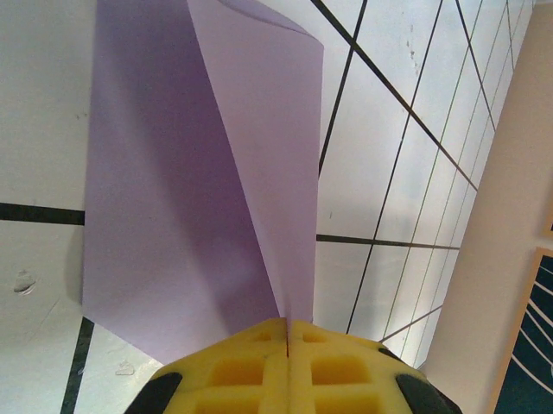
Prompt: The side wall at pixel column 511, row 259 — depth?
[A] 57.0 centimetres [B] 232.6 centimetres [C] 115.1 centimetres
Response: A

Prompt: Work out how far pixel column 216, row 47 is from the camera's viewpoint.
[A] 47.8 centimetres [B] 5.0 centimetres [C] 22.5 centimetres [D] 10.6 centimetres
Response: D

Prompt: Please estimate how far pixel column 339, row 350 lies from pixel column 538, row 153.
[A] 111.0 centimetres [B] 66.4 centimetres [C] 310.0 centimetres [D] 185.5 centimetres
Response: B

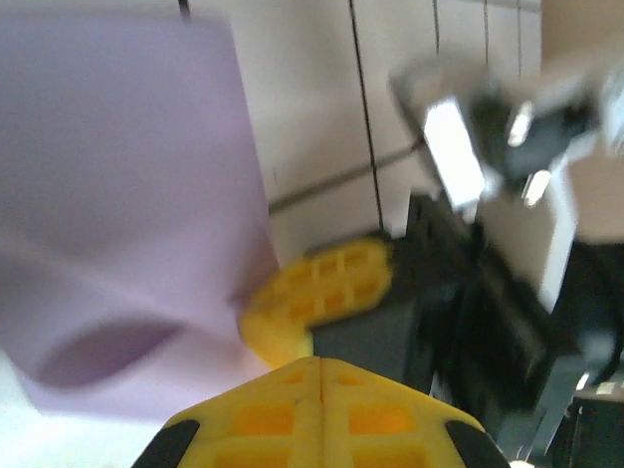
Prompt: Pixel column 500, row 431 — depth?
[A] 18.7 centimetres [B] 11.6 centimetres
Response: B

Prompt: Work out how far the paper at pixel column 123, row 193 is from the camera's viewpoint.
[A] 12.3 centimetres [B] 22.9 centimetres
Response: A

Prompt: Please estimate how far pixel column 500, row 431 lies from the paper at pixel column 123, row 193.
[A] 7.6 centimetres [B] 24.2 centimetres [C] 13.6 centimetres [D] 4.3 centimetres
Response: C

